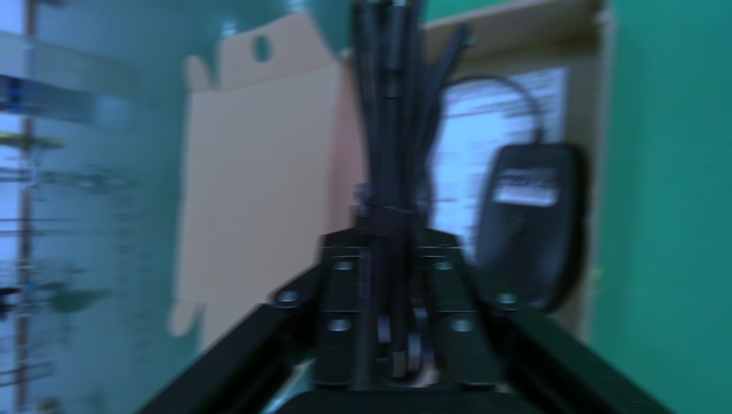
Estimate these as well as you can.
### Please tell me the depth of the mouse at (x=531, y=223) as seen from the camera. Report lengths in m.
0.225

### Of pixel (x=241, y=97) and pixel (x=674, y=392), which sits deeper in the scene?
pixel (x=241, y=97)

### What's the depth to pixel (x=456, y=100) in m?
0.264

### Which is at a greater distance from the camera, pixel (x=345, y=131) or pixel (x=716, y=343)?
pixel (x=345, y=131)

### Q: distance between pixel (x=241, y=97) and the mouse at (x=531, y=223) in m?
0.336

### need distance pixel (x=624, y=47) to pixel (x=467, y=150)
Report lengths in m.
0.102

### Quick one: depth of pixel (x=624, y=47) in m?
0.201

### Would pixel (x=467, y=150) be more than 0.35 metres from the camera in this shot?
Nope.

